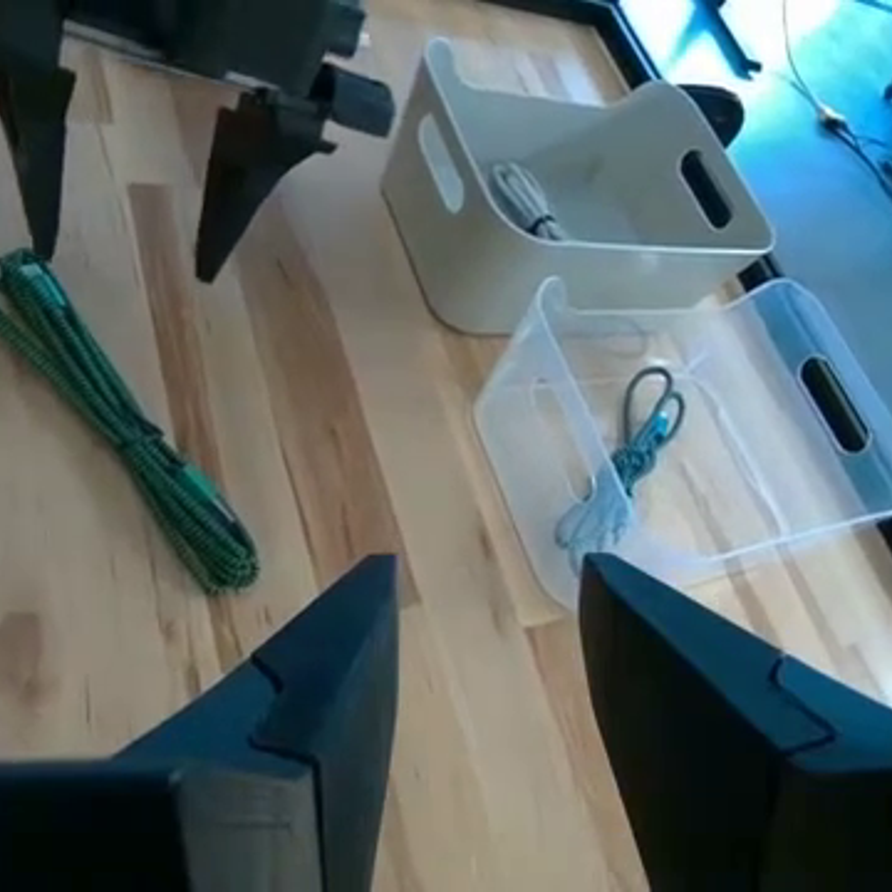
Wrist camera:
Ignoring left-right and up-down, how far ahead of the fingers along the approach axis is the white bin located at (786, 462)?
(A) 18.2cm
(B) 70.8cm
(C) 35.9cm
C
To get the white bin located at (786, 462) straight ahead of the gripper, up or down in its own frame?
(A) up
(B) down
B
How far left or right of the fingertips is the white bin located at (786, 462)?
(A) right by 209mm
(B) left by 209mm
A
